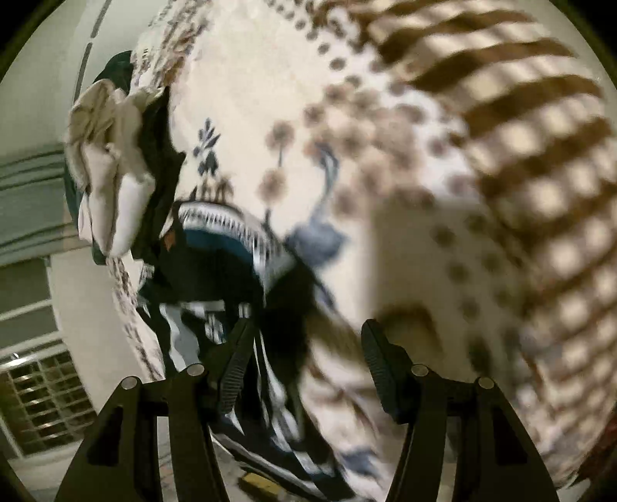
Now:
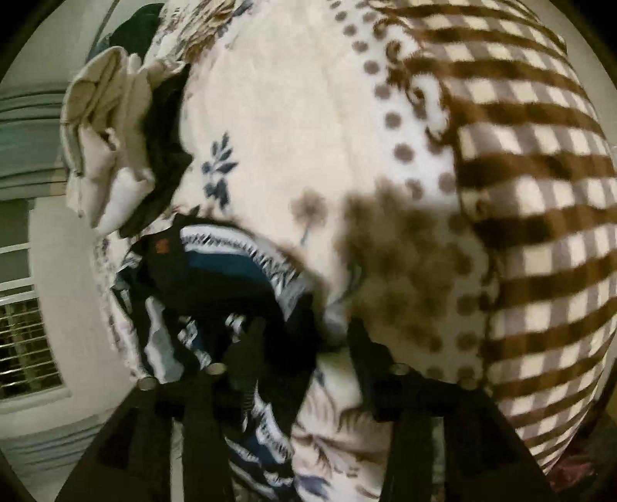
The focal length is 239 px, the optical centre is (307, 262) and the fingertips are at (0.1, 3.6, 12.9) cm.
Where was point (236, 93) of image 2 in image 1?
[209, 87]
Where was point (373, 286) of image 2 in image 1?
[346, 168]
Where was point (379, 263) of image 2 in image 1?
[344, 145]
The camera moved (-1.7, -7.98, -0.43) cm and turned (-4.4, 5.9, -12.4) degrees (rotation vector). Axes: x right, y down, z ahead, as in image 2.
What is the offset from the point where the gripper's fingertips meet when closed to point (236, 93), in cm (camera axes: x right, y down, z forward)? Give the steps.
Match in image 1: (209, 87)
Lens distortion: too large to triangulate
Depth by eye ~ 19.1 cm
Right of the camera ~ -7.3 cm
Down from the camera ~ -17.2 cm
Offset = (right, down, depth) - fingertips = (-7.3, -17.2, 19.1) - (0.1, 3.6, 12.9) = (-7.4, -20.8, 6.2) cm
Between the fingers? no
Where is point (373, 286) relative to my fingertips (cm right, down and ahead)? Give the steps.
Match in image 1: (346, 168)
Lens distortion: small
Corrected for the turn = (346, 168) rotated by (4.4, -5.9, 12.4) degrees = (344, 156)
Shift in y = 156 - 286 = -130 px
Pixels from centre = 156 - 262 = -106 px
Depth = (focal length * move down - pixels from centre * move ahead) / shift = (239 * (-7.98) - (-106) * (-0.43)) / (-130) = (-1907.22 - 45.58) / (-130) = -1952.8 / (-130) = 15.0 cm
Right of the camera ~ 4.3 cm
Down from the camera ~ 1.6 cm
Offset = (right, down, depth) - fingertips = (4.3, 1.6, 15.0) - (0.1, 3.6, 12.9) = (4.2, -2.0, 2.1) cm
Between the fingers? no
